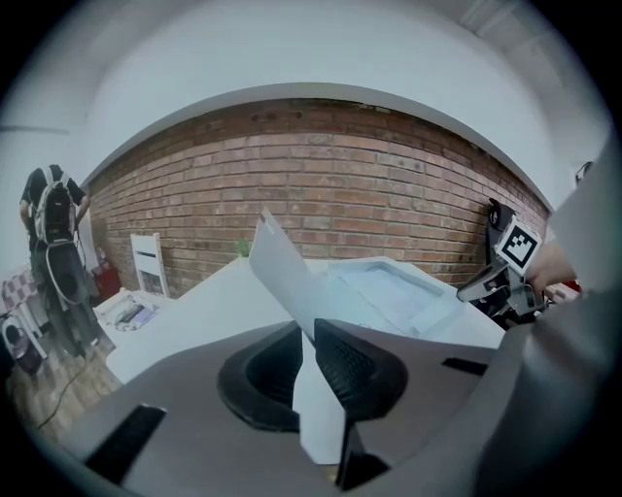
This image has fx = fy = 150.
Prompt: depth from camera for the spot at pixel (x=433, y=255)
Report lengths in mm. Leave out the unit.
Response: 613

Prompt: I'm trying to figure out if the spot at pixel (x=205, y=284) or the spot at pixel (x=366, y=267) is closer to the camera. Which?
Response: spot at pixel (x=205, y=284)

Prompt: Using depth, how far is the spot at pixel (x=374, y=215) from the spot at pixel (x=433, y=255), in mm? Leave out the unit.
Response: 403

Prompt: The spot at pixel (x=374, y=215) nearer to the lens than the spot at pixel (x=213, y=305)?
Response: no

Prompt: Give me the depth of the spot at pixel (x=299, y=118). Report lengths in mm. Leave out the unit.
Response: 494

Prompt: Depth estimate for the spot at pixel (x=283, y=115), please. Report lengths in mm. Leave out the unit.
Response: 492

